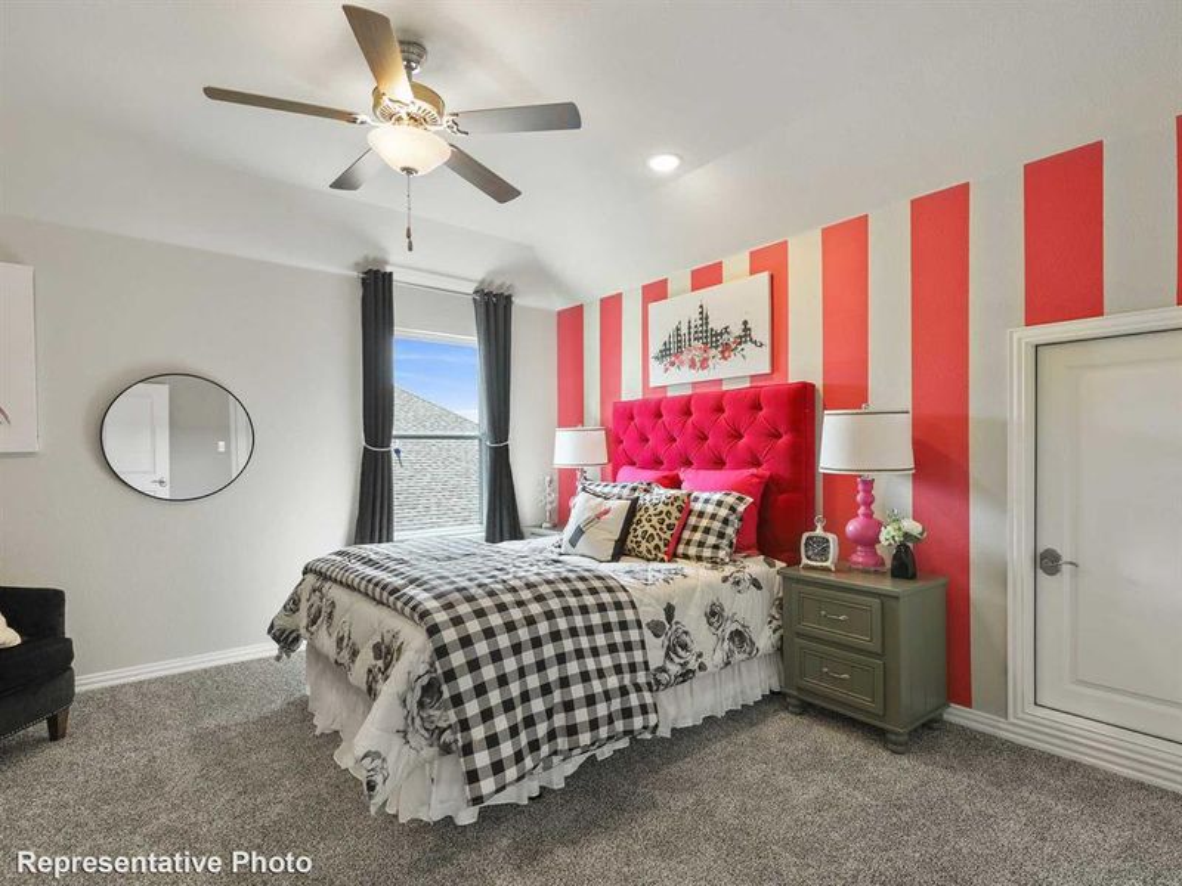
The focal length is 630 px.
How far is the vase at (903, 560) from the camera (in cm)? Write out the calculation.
Edge pixels: (903, 541), (903, 580)
Actual size ≈ 17.8 cm
Apparent size = 580 - 541 = 39 px
Distance = focal length × actual size / apparent size = 630 × 17.8 / 39 = 287.5 cm
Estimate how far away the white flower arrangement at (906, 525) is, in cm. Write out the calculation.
Edge pixels: (879, 533), (926, 533)
Actual size ≈ 22.0 cm
Apparent size = 926 - 879 = 47 px
Distance = focal length × actual size / apparent size = 630 × 22.0 / 47 = 294.9 cm
